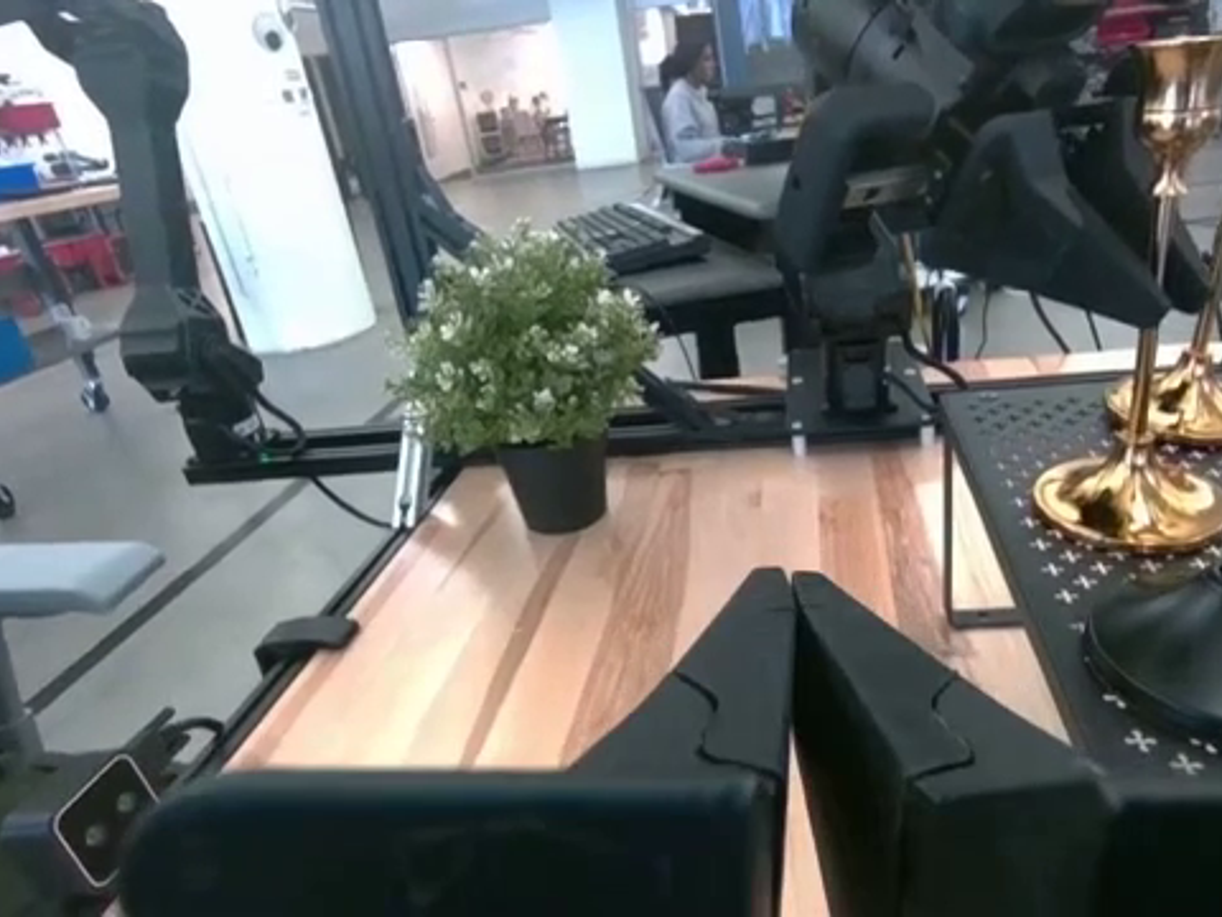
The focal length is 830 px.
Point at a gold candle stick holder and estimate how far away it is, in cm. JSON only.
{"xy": [1126, 500], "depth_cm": 29.9}
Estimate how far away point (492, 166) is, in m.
4.749
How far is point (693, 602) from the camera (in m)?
0.534
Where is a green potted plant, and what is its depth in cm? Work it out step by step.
Position in the image: (533, 347)
Edge pixels: (412, 339), (620, 406)
Apparent size = sqrt((620 - 412)^2 + (406 - 339)^2) = 219 px
Physical size ≈ 14.4 cm
Distance = focal length * physical size / apparent size = 830 * 14.4 / 219 = 54.6 cm
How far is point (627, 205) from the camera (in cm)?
134.8
